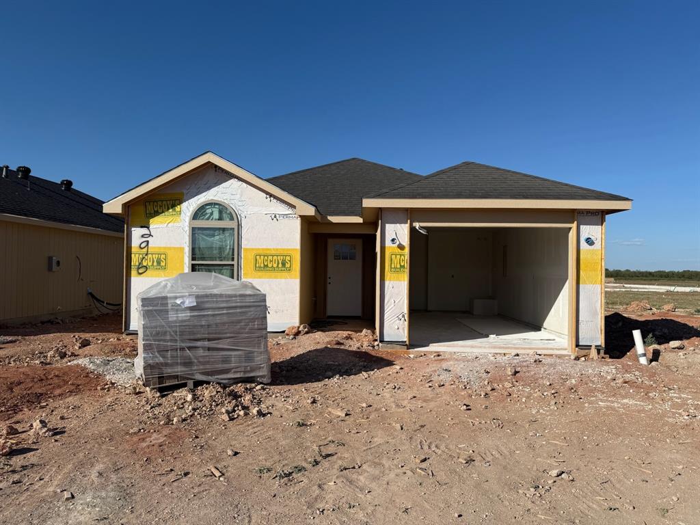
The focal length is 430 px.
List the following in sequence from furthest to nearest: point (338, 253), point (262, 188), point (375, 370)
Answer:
point (338, 253) > point (262, 188) > point (375, 370)

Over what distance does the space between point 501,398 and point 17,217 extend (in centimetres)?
1219

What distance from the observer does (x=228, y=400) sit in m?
5.32

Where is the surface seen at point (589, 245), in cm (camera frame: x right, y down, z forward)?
(466, -34, 839)

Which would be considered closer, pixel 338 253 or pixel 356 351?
pixel 356 351

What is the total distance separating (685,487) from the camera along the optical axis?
11.4ft

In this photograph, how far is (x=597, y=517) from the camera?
3.06 meters

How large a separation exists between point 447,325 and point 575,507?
866 cm

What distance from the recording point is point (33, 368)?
6734 mm

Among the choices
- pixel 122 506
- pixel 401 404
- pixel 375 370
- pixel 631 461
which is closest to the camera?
pixel 122 506

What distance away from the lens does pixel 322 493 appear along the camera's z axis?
3352mm

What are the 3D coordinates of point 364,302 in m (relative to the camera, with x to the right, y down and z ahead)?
(0.43, 1.17, 12.58)

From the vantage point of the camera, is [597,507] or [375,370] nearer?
[597,507]

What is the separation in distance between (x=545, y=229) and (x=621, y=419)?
6221 mm

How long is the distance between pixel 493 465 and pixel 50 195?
53.8ft

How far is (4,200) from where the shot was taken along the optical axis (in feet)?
37.8

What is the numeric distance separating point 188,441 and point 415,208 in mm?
5834

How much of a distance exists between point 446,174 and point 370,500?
7.52 meters

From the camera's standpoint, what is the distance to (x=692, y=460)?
3990mm

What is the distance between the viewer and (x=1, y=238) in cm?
1089

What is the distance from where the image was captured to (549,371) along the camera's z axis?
22.5 feet

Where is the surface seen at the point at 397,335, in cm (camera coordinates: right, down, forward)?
(96, 148, 867)

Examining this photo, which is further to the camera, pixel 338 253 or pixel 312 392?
pixel 338 253
